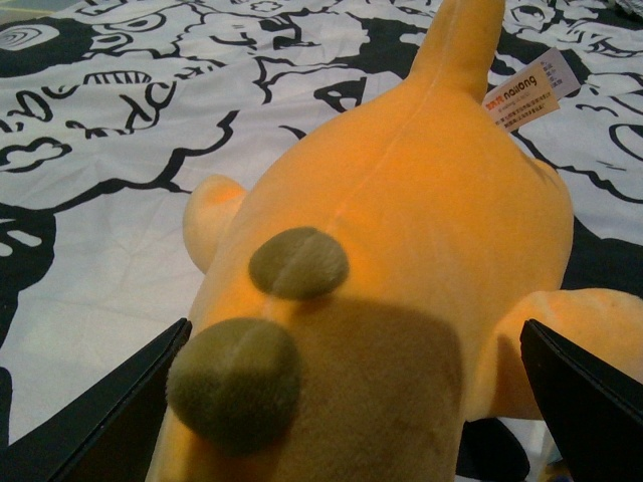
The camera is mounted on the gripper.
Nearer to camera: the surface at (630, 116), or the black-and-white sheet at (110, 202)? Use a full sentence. Between the surface at (630, 116) and the black-and-white sheet at (110, 202), the one closer to the camera is the black-and-white sheet at (110, 202).
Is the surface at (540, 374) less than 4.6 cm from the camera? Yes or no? No
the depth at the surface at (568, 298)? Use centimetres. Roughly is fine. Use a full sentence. The estimated depth of the surface at (568, 298) from the camera is 12 cm.
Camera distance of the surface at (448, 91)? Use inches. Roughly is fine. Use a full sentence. From the lens, the surface at (448, 91) is about 6 in away.
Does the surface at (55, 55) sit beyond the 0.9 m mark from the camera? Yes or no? No
